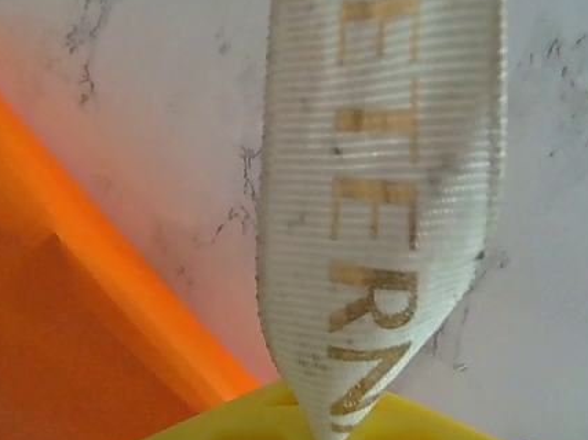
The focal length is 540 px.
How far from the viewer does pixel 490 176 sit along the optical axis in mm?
59

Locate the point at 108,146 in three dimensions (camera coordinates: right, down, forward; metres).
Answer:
(-0.070, -0.028, 0.207)

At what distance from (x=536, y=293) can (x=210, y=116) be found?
4.82 inches

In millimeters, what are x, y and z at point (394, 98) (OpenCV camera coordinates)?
(11, -14, 59)

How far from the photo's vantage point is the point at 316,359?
0.067 m

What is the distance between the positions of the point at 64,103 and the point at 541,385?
19.9 centimetres

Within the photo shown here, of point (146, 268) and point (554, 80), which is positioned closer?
point (554, 80)

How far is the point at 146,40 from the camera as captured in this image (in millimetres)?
186

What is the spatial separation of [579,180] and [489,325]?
0.182ft

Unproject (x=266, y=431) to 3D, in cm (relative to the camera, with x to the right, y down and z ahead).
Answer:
(-0.4, 2.8, 7.3)

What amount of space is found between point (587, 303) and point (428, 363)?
5.6 centimetres

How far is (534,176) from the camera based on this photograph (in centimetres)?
15.6

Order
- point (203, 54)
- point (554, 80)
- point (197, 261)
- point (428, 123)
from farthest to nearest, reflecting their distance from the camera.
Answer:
point (197, 261)
point (203, 54)
point (554, 80)
point (428, 123)

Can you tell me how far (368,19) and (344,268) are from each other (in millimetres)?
28

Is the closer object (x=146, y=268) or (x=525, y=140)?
(x=525, y=140)

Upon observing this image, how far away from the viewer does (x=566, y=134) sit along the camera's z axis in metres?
0.149

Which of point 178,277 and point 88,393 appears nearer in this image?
point 88,393

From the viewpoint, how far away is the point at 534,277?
6.54 inches

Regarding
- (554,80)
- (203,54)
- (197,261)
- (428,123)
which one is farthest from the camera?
(197,261)

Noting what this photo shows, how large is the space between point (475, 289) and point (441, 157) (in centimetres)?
12.7

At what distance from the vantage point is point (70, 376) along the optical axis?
195mm

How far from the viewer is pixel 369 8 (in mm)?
59

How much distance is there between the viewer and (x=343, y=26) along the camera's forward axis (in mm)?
60
